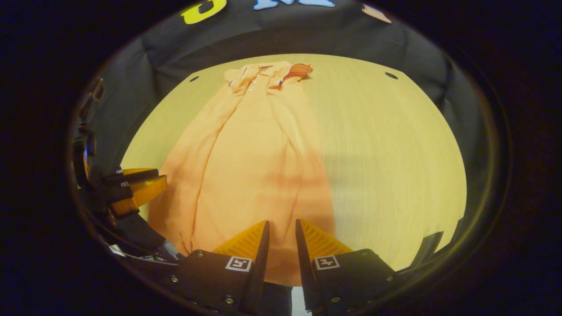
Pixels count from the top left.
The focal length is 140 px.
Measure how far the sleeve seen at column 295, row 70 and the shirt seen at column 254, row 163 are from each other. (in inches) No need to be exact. Just about 11 in.
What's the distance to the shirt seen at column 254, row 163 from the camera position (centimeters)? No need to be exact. Its depth is about 19 cm.
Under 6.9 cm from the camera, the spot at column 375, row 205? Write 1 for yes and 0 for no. 0
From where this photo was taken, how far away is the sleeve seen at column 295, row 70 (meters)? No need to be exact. The sleeve seen at column 295, row 70 sits about 0.27 m away.
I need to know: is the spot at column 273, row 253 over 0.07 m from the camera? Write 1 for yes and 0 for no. 1
